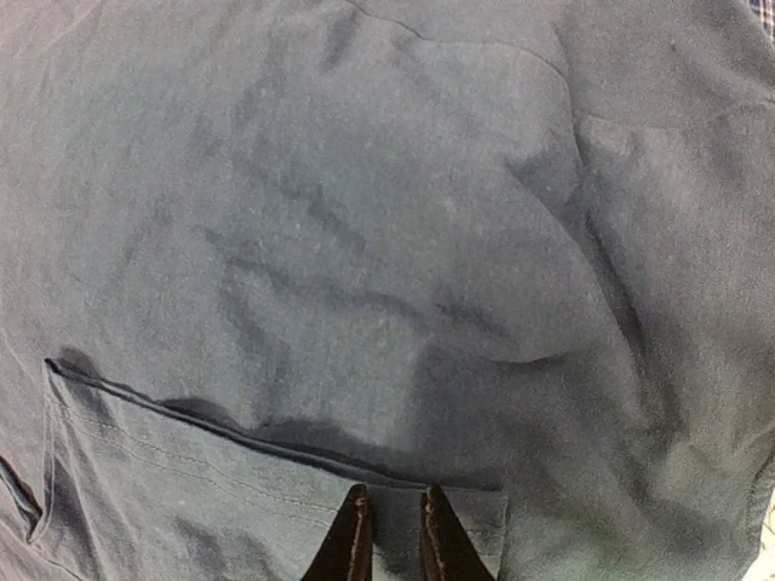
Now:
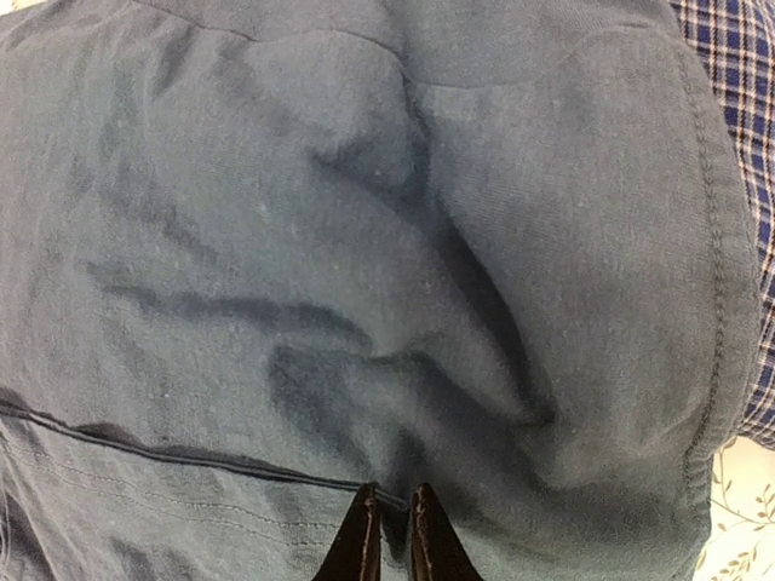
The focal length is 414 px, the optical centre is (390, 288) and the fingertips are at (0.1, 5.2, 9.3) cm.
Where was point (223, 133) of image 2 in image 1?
[410, 124]
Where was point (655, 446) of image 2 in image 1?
[738, 458]
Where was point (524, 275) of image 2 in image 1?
[670, 297]
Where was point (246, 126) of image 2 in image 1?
[435, 121]
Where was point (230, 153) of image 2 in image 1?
[419, 144]
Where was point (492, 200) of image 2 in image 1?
[648, 229]
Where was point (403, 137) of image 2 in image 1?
[572, 159]
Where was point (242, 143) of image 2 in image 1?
[433, 137]
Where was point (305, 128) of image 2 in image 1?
[493, 135]
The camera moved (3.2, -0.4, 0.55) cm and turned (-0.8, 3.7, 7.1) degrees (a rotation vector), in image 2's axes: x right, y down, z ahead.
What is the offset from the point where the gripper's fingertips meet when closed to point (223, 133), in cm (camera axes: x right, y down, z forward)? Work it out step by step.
In image 1: (410, 124)
Lens distortion: too large to triangulate
Depth ≈ 8.7 cm
Right of the camera ≈ -3.9 cm
Down from the camera ≈ -3.6 cm
From the fingertips = (right, down, depth) - fingertips = (-3.9, -3.6, 8.7) - (0.1, 5.2, 9.3) = (-4.0, -8.8, -0.6) cm
Between the fingers? no
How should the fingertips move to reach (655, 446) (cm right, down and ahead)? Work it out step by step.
In image 1: (738, 458)
Lens distortion: too large to triangulate
Depth ≈ 7.4 cm
Right of the camera ≈ 5.9 cm
Down from the camera ≈ 3.5 cm
From the fingertips = (right, down, depth) - fingertips = (5.9, 3.5, 7.4) - (0.1, 5.2, 9.3) = (5.8, -1.7, -1.9) cm
Between the fingers? no
